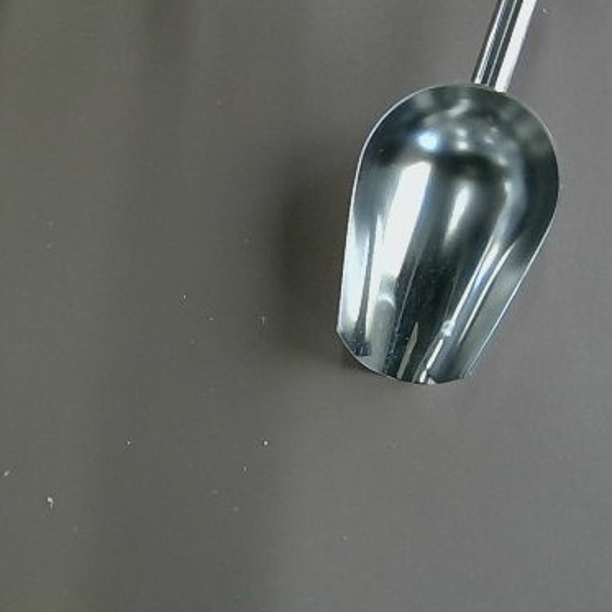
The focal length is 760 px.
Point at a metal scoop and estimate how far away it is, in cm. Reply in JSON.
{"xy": [455, 187], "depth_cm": 38.1}
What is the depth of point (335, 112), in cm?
40.7
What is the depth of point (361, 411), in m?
0.387
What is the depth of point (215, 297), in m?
0.396
